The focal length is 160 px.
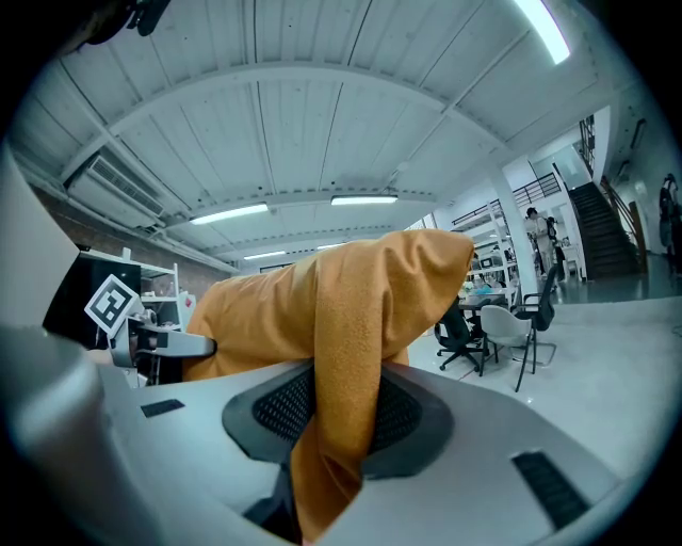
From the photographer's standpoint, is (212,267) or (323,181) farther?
(212,267)

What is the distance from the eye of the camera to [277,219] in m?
3.190

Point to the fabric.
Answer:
(341, 395)

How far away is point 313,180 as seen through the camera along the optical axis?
2274 millimetres

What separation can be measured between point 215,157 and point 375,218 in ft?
12.045

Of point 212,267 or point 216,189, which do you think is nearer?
point 216,189

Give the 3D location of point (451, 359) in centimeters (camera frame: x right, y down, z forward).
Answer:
(125.7, 94.0, 152.0)

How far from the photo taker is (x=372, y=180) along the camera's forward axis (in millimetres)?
2514

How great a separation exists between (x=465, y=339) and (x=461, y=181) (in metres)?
3.065

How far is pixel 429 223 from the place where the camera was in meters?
6.432

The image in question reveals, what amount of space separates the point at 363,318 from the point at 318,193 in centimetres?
288.6

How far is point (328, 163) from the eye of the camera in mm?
1963

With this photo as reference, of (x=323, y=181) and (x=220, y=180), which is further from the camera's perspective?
(x=323, y=181)

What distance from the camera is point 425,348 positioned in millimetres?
2237

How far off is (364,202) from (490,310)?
7.610 ft

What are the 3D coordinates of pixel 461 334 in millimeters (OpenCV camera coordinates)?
(1204, 564, 1345)

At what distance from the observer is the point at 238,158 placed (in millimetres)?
1467

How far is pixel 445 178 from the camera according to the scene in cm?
255.4
